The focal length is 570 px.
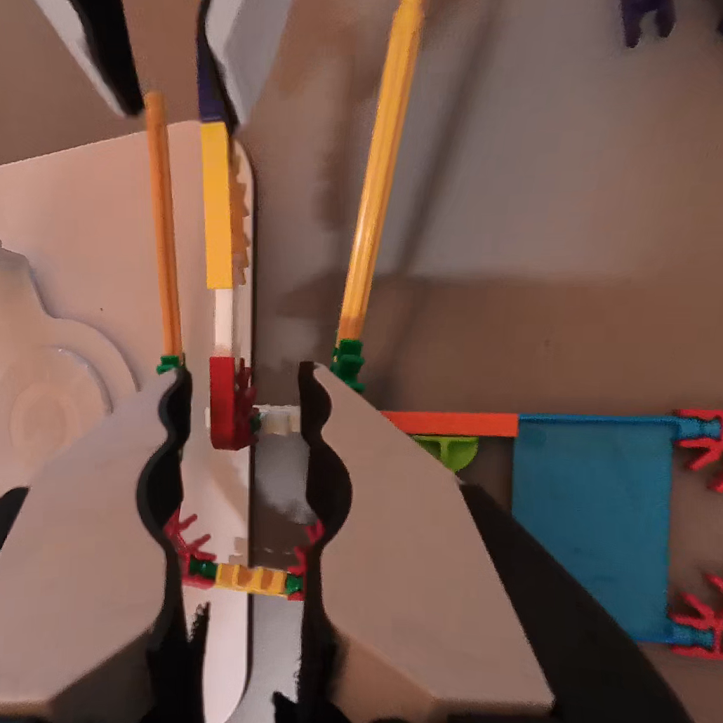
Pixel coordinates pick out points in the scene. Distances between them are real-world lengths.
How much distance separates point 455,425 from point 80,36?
4.97 inches

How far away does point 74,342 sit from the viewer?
208 millimetres

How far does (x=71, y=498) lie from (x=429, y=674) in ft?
0.191

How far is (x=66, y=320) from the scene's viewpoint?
8.24 inches

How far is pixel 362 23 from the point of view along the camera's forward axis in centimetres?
20.8

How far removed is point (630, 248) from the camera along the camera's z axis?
0.181 meters

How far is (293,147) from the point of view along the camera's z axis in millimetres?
207

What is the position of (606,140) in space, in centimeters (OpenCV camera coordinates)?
(6.6, -6.0, 18.7)

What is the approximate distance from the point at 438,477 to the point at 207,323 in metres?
0.129

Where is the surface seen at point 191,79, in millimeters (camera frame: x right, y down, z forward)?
(-66, -106, 220)

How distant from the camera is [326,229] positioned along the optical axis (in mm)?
200

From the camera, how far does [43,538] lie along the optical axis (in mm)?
73

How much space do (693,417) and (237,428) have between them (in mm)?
117

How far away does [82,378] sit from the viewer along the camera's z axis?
0.656ft

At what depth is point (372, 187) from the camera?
0.152 m

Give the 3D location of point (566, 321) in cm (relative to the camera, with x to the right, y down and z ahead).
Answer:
(5.6, -1.0, 18.1)
